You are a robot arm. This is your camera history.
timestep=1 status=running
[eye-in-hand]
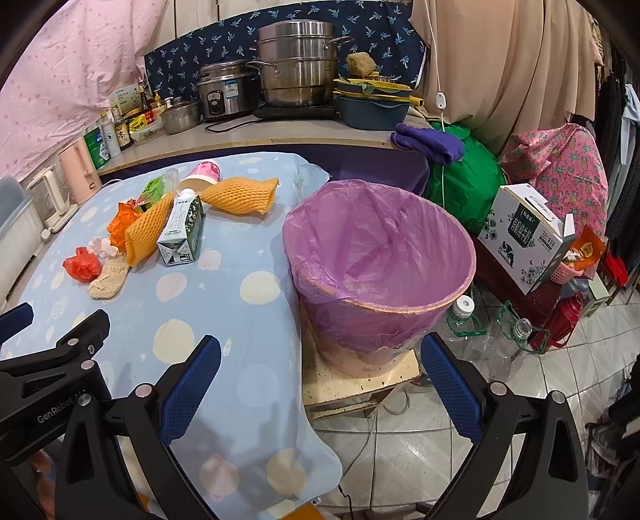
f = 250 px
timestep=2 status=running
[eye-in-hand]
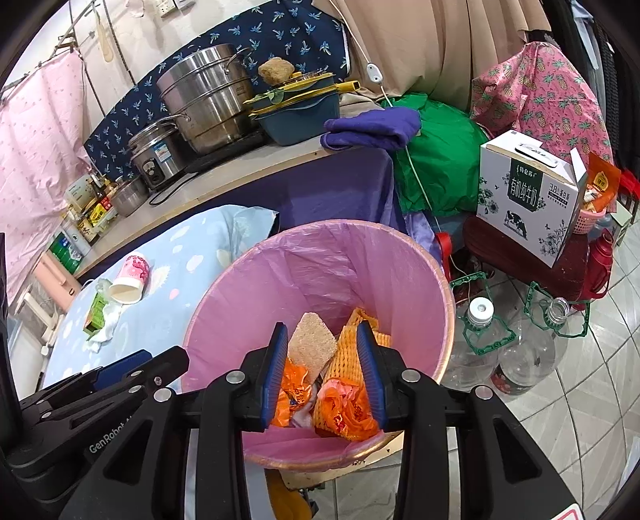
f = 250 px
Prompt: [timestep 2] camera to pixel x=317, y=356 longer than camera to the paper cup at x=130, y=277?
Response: No.

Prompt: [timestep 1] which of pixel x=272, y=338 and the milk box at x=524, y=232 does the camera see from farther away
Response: The more distant is the milk box at x=524, y=232.

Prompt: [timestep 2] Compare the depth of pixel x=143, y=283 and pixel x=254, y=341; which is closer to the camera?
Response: The closer one is pixel x=254, y=341.

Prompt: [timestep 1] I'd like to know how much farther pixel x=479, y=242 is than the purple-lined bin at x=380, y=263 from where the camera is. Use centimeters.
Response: 25.4 cm more distance.

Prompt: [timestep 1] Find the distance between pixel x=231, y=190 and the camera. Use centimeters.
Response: Depth: 34.2 cm.

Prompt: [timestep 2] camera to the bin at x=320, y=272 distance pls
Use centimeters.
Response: Depth: 31.4 cm.

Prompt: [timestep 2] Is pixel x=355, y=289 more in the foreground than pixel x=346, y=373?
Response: No.

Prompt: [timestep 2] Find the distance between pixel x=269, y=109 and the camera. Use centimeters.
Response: Roughly 45.3 cm.

